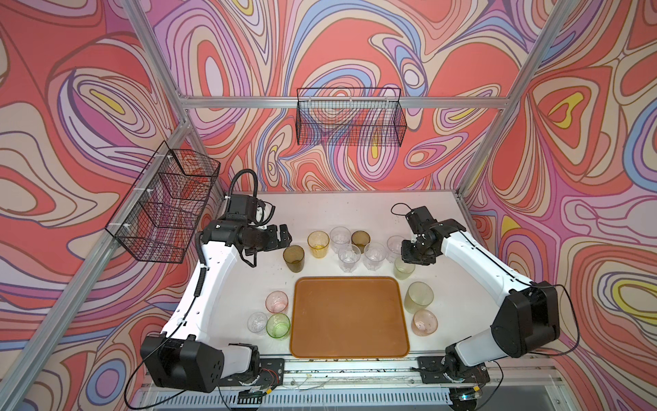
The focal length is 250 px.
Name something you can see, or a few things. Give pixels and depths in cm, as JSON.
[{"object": "clear glass", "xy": [375, 253], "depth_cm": 96.9}, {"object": "clear glass", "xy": [348, 254], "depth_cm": 97.8}, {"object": "brown glass back", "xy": [361, 238], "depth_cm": 99.3}, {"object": "small clear glass", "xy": [257, 321], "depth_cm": 81.6}, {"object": "clear glass", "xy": [340, 237], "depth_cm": 103.9}, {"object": "bright green glass", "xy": [278, 326], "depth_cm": 83.4}]
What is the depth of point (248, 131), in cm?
102.1
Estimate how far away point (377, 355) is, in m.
0.78
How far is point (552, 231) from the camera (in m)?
0.75
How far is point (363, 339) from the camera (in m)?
0.80
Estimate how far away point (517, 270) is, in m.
0.90
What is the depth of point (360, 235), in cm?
98.4
